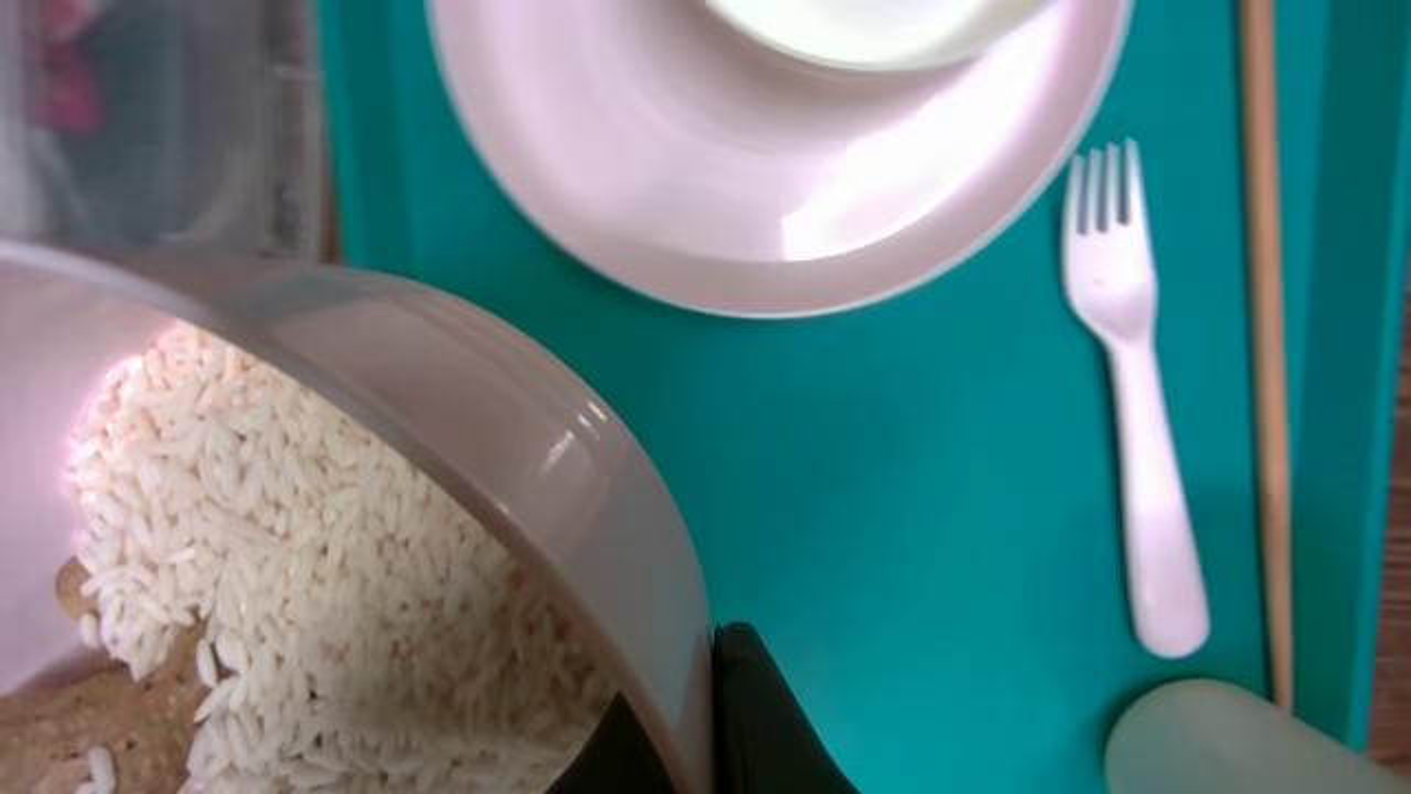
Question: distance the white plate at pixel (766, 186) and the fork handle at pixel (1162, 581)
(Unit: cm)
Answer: 17 centimeters

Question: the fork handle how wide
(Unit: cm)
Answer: 2 centimeters

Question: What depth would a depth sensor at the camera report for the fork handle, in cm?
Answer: 22 centimeters

